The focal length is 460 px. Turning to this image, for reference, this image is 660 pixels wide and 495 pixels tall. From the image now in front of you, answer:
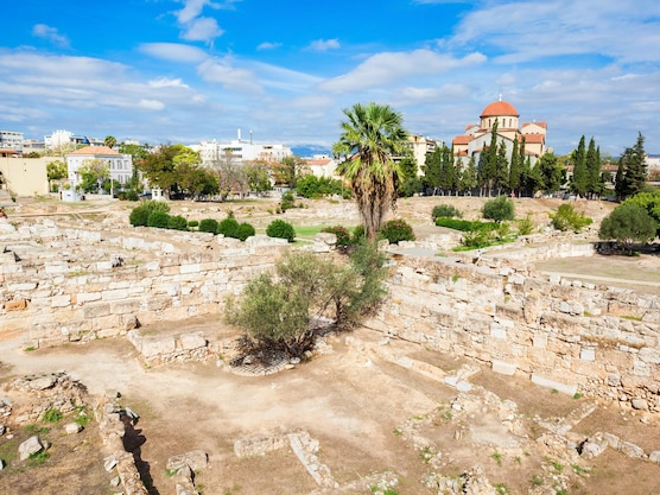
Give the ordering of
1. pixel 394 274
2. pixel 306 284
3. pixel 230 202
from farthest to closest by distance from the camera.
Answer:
pixel 230 202
pixel 394 274
pixel 306 284

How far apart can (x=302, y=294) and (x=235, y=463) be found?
4739mm

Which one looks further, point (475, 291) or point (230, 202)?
point (230, 202)

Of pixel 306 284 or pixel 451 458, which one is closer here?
pixel 451 458

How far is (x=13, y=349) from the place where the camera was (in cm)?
1113

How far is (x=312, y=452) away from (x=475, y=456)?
2.68 m

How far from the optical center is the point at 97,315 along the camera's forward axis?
1209 cm

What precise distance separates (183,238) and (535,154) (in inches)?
2412

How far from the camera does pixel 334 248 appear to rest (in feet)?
64.4

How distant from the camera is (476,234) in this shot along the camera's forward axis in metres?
31.3

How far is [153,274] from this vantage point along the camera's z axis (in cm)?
1359

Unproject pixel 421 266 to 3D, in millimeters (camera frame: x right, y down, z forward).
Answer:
(2861, 590, 14134)

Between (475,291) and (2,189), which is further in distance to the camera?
(2,189)

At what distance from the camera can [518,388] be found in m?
10.0

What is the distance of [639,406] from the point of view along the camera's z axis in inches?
353

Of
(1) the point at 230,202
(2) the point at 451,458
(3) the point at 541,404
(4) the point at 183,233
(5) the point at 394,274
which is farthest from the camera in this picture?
(1) the point at 230,202

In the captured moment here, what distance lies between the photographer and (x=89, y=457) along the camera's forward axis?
22.9 feet

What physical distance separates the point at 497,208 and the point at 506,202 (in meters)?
1.42

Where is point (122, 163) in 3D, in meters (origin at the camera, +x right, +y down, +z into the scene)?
(-34.19, -13.91, 75.31)

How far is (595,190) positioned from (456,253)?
4065cm

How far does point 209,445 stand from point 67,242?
21.5 metres

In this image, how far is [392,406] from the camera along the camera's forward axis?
9.12m

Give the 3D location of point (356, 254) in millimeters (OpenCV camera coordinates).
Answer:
(813, 217, 13840)
